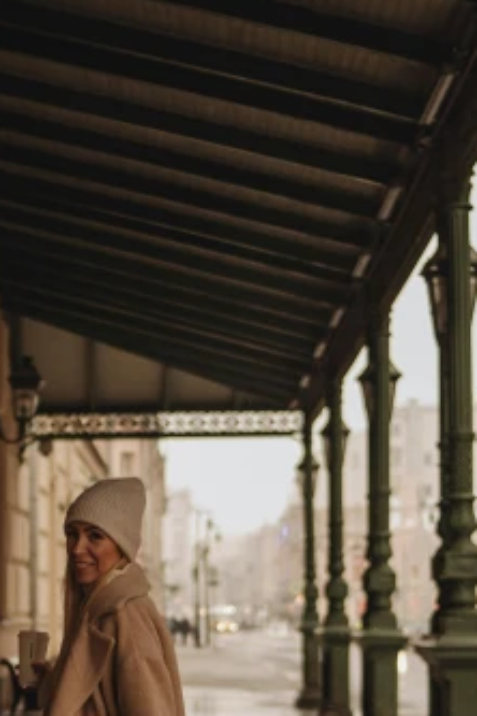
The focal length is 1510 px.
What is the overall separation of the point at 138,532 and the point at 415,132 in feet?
20.0

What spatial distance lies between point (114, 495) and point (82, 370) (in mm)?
16640

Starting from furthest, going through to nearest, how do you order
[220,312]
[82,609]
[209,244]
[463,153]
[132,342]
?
[132,342]
[220,312]
[209,244]
[463,153]
[82,609]

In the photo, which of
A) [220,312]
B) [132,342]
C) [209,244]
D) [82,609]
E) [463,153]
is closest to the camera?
[82,609]

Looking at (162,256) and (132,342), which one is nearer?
(162,256)

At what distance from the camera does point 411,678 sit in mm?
32994

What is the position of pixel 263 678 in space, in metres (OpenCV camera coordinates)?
(0.51, 6.44, 29.98)

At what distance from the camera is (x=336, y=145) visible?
10.2 meters

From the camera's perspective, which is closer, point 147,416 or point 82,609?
point 82,609

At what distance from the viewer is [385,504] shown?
1253 centimetres

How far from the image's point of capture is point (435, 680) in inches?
354

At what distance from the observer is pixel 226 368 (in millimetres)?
19541

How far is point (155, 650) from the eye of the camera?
3.45 m

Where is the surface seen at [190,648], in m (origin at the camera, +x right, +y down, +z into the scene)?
(-1.85, 11.24, 57.79)

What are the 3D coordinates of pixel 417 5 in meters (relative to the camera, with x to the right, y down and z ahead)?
(0.92, -1.80, 8.12)

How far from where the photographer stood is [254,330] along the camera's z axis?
16664 millimetres

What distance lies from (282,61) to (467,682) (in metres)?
3.75

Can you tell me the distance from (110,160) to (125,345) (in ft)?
25.2

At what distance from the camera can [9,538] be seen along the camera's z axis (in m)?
17.4

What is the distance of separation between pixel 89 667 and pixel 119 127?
25.0 ft

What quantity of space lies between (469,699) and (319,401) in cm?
1065

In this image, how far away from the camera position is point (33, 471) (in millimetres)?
19380

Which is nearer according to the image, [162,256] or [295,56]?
[295,56]
